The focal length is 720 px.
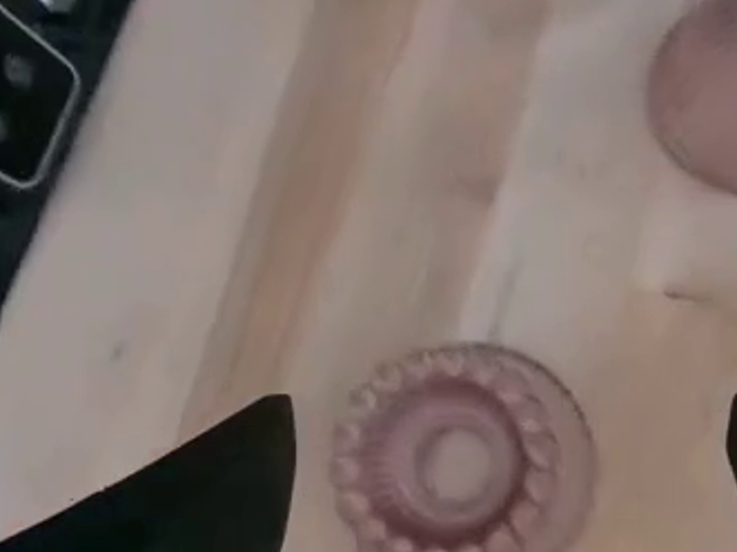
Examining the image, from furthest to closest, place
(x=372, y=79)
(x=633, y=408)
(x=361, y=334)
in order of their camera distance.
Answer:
1. (x=372, y=79)
2. (x=361, y=334)
3. (x=633, y=408)

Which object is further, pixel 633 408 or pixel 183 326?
pixel 183 326

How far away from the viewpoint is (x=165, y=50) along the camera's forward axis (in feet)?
0.852

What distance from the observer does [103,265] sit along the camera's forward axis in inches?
9.55

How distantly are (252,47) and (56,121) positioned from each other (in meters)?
0.066

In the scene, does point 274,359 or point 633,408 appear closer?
point 633,408

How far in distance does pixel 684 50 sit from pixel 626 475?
0.125m

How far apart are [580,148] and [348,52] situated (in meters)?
0.083

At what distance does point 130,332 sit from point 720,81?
0.623ft

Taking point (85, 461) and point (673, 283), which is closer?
point (673, 283)

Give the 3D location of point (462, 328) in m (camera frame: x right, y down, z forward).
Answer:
(0.028, 0.016, 0.214)

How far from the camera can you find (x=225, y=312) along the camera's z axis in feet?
0.755

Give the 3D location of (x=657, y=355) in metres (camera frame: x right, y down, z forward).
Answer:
(0.084, 0.023, 0.200)

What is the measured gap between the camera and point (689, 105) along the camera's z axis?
204mm

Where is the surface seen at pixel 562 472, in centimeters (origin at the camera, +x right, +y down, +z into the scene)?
(5.5, 5.6, 19.7)

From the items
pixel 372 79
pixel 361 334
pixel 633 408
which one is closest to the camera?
pixel 633 408

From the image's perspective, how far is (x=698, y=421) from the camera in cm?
19.2

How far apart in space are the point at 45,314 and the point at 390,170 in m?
0.118

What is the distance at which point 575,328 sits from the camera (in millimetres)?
207

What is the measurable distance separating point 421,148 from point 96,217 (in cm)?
10.8

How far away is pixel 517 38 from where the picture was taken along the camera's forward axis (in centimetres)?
23.5

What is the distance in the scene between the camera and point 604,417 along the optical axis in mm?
198

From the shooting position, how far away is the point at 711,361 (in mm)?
196
